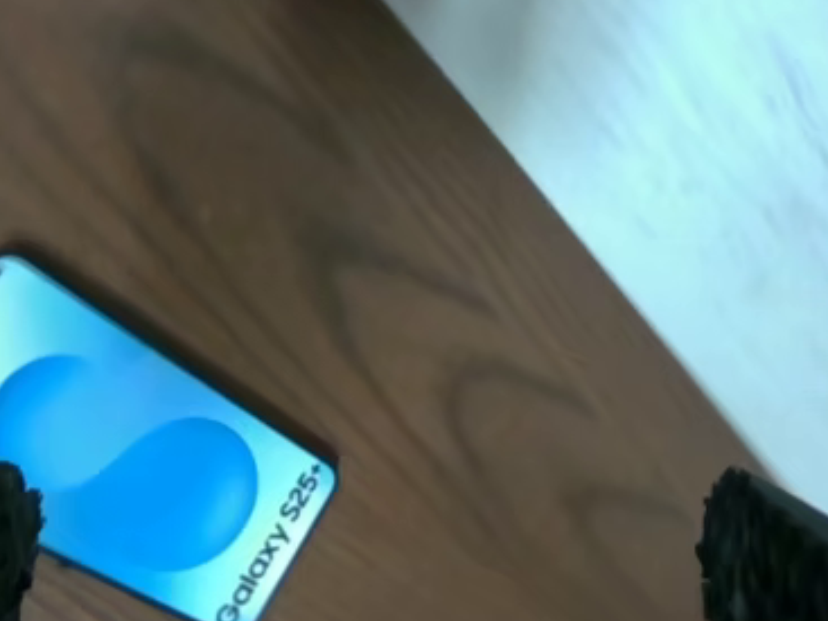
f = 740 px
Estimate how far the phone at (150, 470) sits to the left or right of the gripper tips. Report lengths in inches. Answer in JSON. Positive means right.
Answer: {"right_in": -3.1}
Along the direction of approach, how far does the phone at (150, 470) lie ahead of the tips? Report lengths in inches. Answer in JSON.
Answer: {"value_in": 4.9}
